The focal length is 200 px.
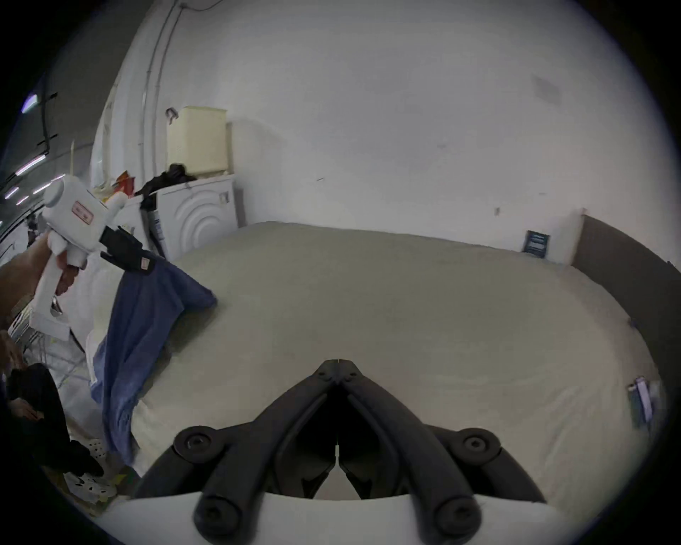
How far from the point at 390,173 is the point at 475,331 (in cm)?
84.6

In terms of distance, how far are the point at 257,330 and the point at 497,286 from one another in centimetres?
70.3

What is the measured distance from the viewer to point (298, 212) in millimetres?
1164

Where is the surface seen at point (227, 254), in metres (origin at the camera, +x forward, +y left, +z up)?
(0.790, 0.494, 0.082)

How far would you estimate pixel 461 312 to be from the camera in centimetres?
43.1

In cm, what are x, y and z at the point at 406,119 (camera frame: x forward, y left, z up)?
(77.6, -32.7, 76.1)

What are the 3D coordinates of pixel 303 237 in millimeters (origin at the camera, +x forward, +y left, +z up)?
(977, 185, 175)

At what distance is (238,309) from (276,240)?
1.840 feet

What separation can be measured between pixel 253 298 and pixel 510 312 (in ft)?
2.253

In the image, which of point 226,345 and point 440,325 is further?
point 440,325

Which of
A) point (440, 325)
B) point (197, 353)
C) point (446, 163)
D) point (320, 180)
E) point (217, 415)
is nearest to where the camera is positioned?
point (217, 415)

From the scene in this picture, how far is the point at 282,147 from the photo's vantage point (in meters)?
1.015

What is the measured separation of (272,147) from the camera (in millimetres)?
1029

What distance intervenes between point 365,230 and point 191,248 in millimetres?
1011

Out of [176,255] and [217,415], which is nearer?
[217,415]

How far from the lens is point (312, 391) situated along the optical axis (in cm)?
7.8

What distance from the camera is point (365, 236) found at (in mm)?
976

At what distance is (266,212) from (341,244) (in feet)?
2.177

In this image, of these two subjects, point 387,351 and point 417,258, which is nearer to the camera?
point 387,351

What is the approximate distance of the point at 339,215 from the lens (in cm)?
109.8

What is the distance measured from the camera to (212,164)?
41.35 inches

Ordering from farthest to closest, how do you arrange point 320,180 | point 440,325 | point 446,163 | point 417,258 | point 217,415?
1. point 320,180
2. point 446,163
3. point 417,258
4. point 440,325
5. point 217,415

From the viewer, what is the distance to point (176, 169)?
2.601ft
